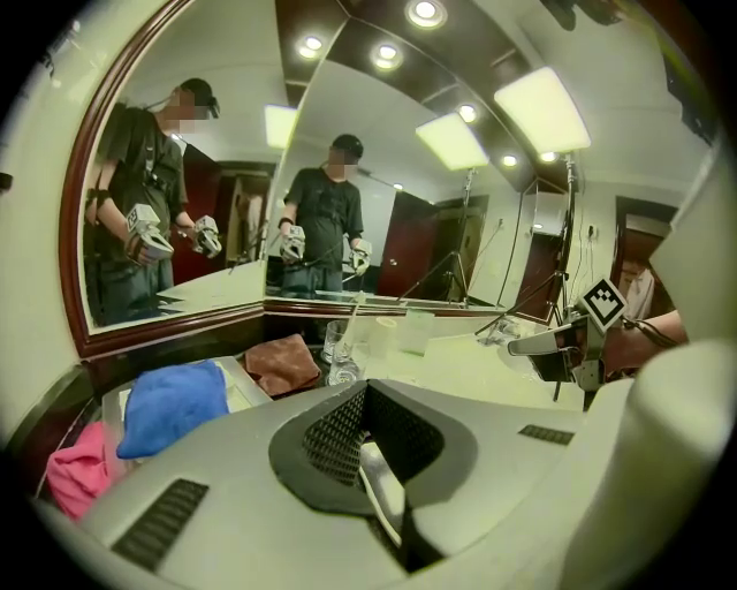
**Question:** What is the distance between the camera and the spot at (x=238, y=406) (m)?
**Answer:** 0.195 m.

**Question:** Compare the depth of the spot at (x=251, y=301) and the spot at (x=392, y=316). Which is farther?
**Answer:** The spot at (x=392, y=316).

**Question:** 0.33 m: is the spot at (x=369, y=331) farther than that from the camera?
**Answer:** Yes.

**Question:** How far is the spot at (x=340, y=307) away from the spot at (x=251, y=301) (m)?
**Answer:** 0.228 m.

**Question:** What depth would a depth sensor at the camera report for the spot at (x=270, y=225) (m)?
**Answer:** 0.356 m.

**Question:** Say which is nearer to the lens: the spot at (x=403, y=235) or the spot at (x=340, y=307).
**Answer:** The spot at (x=340, y=307).

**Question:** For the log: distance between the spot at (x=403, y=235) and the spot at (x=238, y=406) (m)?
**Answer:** 2.121 m.

